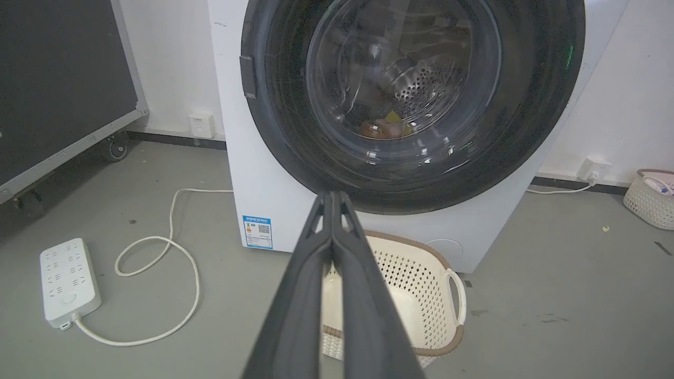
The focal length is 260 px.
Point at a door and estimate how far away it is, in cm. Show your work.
Pixel: (532, 105)
Edges: (249, 107), (564, 107)
Apparent span = 564 - 249 = 315 px
True span ≈ 49.1 cm
Depth = focal length × true span / apparent span = 260 × 49.1 / 315 = 40.5 cm
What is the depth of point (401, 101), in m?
0.472
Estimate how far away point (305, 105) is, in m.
0.460
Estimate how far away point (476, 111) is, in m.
0.434
